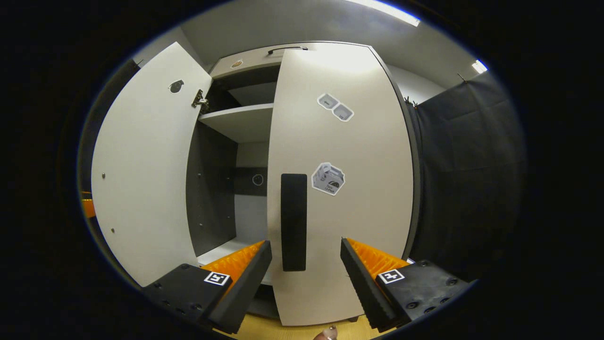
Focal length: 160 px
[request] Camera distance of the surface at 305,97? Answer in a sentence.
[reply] Measured from the camera, the surface at 305,97 is 22.2 cm away.
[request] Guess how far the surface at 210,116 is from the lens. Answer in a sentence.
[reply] The surface at 210,116 has a depth from the camera of 31.8 cm.
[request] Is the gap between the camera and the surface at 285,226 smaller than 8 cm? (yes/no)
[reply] no
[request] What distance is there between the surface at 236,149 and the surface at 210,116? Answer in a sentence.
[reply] The straight-line distance between the surface at 236,149 and the surface at 210,116 is 24.2 cm.
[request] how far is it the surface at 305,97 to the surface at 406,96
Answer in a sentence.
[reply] The distance from the surface at 305,97 to the surface at 406,96 is 131.4 cm.
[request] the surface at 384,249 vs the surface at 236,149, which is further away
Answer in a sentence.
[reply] Between the surface at 384,249 and the surface at 236,149, the object deeper in the scene is the surface at 236,149.
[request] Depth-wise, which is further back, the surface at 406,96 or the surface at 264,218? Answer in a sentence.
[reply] Comparing the surface at 406,96 with the surface at 264,218, the object at greater depth is the surface at 406,96.
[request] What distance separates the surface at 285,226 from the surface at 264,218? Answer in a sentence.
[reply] Taking depth into account, the surface at 285,226 and the surface at 264,218 are 39.8 cm apart.
